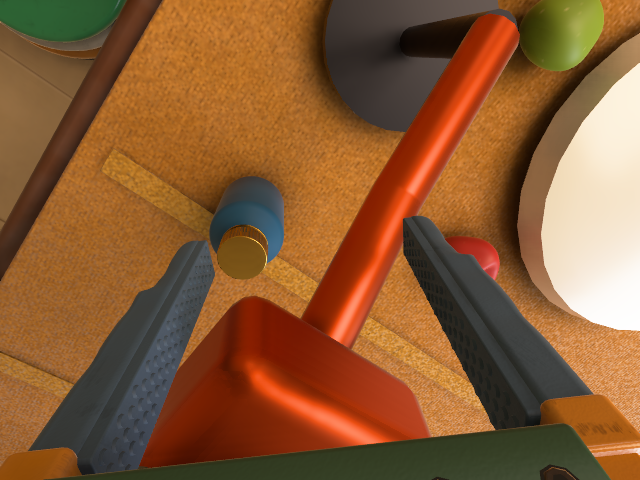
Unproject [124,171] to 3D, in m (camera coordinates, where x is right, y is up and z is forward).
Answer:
(-0.207, 0.073, 0.423)

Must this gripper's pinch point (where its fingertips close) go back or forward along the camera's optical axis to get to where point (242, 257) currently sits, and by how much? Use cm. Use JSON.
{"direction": "forward", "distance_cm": 16.7}

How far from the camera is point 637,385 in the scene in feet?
2.076

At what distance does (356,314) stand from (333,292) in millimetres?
14

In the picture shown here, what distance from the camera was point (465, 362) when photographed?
0.104m

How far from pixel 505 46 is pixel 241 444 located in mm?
226

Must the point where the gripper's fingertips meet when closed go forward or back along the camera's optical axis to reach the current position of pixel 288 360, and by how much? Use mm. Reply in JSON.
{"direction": "back", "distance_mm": 35}

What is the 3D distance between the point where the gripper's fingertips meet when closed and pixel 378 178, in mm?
62

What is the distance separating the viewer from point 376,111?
39.4cm

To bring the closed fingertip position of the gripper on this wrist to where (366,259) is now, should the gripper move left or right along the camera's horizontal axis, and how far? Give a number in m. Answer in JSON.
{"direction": "right", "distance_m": 0.027}

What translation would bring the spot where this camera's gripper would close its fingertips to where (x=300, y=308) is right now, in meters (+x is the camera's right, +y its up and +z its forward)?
(-0.020, -0.086, 0.351)

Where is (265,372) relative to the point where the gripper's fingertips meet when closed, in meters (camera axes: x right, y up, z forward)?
(-0.012, -0.038, -0.044)

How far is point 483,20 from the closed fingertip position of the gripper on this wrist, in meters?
0.161

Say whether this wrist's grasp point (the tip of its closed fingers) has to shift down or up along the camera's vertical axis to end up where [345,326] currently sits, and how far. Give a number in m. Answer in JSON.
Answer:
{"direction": "down", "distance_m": 0.035}

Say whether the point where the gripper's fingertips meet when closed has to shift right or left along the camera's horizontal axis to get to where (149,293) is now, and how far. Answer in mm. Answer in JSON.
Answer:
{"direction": "left", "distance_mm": 49}

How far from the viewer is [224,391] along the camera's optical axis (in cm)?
12.2

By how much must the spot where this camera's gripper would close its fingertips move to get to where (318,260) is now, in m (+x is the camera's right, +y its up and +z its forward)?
(0.004, -0.022, 0.323)

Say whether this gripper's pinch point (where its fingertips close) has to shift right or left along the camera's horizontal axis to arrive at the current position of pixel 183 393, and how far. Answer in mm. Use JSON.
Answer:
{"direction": "left", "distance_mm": 41}

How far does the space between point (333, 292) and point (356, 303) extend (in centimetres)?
1.1

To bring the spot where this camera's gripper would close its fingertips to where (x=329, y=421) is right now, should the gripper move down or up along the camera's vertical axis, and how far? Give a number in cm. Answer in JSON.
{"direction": "down", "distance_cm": 5.7}
